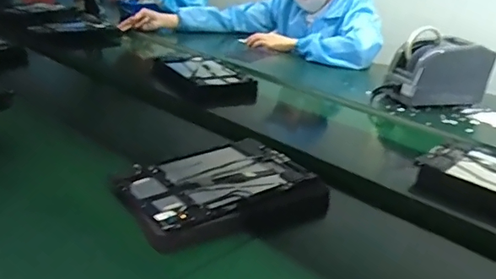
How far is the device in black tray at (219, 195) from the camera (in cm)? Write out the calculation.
Edges: (133, 217), (314, 173)
Physical size ≈ 25.0 cm
Size in the image = √((314 − 133)² + (217 − 173)²) = 186 px
Focal length ≈ 480 px
Depth = focal length × physical size ÷ size in the image = 480 × 25.0 ÷ 186 = 64.5 cm
